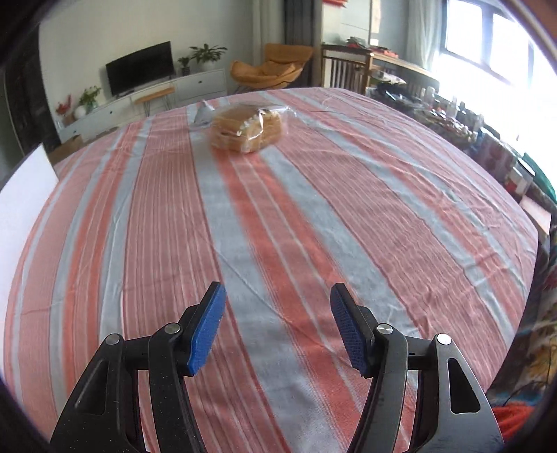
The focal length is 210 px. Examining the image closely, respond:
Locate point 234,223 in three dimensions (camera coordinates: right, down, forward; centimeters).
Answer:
(-3.5, -0.6, 17.9)

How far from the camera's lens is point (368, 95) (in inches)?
26.85

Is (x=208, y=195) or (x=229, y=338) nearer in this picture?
(x=229, y=338)

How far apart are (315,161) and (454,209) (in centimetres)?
18.5

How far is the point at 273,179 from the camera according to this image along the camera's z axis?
22.0cm

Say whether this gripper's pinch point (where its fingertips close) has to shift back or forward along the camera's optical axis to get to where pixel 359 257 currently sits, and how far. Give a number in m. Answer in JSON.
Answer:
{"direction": "forward", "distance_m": 0.026}

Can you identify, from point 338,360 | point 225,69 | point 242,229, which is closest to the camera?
point 338,360

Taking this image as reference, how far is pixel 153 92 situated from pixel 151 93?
0.023 meters

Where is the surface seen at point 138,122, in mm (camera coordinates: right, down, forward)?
(-347, -273, 412)

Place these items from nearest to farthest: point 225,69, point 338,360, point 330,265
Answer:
1. point 338,360
2. point 330,265
3. point 225,69

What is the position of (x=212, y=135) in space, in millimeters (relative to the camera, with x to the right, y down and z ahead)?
(-80, -122, 247)

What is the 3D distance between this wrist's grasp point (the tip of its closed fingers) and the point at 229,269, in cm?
4.1

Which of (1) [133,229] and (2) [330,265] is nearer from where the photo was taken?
(2) [330,265]

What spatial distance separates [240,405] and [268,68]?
240.4cm

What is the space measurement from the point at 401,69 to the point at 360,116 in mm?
2891

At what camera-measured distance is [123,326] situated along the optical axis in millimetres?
115

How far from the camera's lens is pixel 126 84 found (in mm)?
1707

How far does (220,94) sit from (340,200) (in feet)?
8.964

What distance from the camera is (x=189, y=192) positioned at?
0.691 ft

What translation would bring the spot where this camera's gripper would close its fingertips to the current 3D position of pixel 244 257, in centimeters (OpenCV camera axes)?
(-2.4, -1.7, 2.7)

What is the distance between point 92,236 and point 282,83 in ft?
6.333

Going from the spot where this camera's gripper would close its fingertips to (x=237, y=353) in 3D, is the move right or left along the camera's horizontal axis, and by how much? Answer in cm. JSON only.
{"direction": "left", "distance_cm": 2.3}

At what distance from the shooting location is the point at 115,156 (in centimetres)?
29.1

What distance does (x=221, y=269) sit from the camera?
149 millimetres

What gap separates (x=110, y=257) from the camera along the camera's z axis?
154 mm

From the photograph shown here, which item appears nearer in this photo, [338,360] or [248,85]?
[338,360]

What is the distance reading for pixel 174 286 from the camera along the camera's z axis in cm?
13.9
